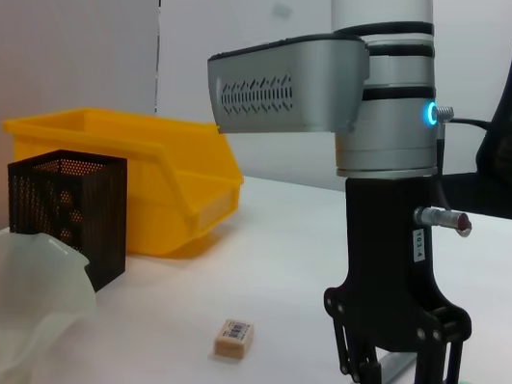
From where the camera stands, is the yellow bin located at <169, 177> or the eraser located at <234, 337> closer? the eraser
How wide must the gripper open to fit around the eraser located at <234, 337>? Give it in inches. 1.0 in
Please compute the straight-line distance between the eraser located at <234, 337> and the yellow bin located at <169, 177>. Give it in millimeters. 179 mm
